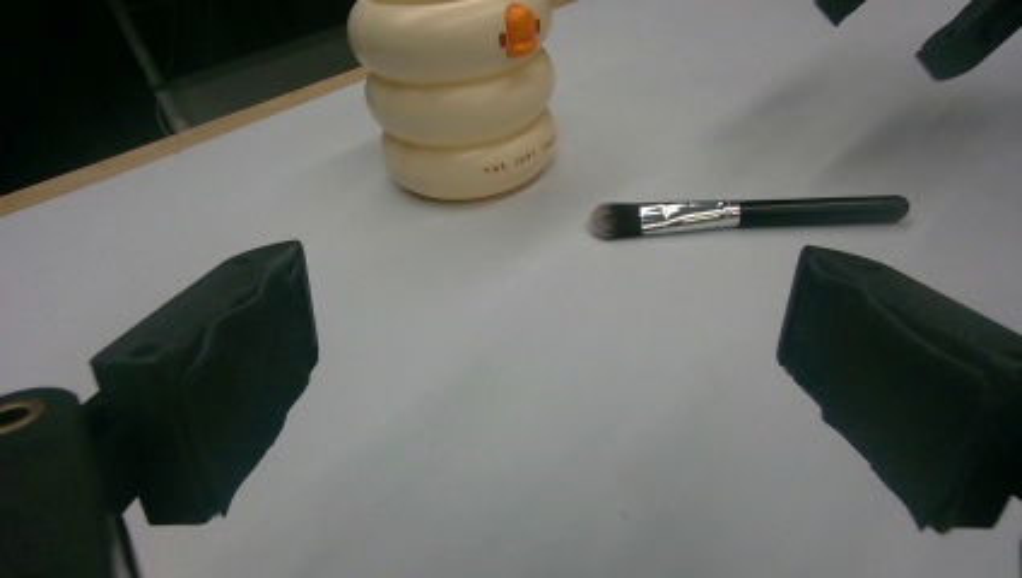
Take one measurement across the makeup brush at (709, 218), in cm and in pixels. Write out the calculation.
Actual size ≈ 14.2 cm
Edge pixels: (589, 222), (904, 212)
Apparent size = √((904 − 589)² + (222 − 212)²) = 315 px
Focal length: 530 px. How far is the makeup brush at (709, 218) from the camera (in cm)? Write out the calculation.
Distance from the camera = focal length × actual size ÷ apparent size = 530 × 14.2 ÷ 315 = 23.9 cm
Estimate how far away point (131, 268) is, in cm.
27.2
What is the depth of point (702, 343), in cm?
19.7
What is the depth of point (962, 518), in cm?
6.5
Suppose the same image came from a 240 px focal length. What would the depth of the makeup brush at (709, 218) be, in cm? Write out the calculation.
Distance from the camera = focal length × actual size ÷ apparent size = 240 × 14.2 ÷ 315 = 10.8 cm
